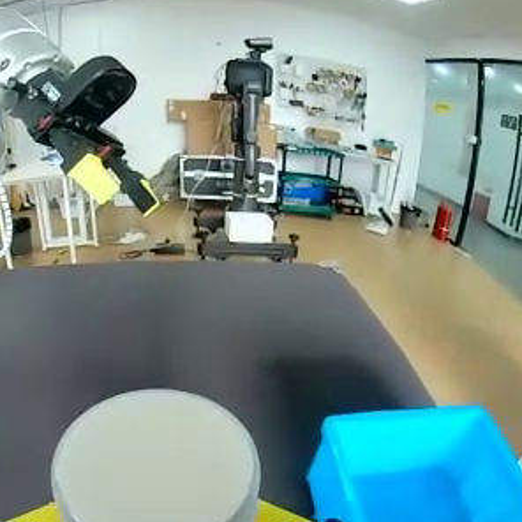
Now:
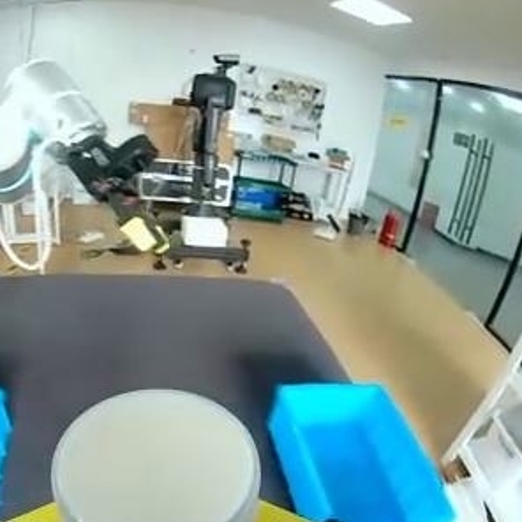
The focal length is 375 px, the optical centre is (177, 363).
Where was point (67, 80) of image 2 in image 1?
[24, 23]
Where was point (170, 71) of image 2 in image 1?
[205, 66]
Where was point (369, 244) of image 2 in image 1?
[422, 238]
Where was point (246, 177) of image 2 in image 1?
[292, 171]
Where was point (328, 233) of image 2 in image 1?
[381, 228]
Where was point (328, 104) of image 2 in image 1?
[370, 93]
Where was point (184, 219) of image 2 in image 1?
[227, 215]
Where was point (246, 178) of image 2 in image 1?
[292, 173]
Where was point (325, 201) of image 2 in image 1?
[375, 195]
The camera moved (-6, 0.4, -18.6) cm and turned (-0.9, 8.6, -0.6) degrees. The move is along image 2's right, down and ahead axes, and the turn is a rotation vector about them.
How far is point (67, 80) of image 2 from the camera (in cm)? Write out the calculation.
Match in image 1: (24, 23)
Lens distortion: too large to triangulate
Depth ≈ 43.3 cm
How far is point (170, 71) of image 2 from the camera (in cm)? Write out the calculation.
Match in image 1: (205, 66)
Lens distortion: too large to triangulate
Depth ≈ 312.5 cm
